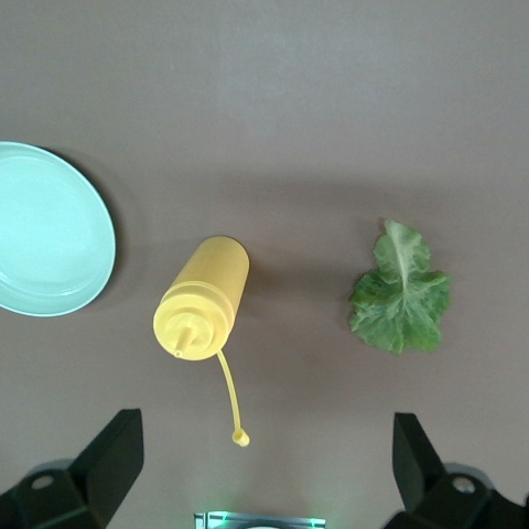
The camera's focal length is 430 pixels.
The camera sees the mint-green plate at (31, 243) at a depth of 49.0 centimeters.
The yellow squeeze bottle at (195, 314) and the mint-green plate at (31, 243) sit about 28.7 centimeters from each other.
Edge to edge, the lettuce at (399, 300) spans 10.6 centimeters.
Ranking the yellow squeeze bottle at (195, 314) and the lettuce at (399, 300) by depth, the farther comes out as the lettuce.
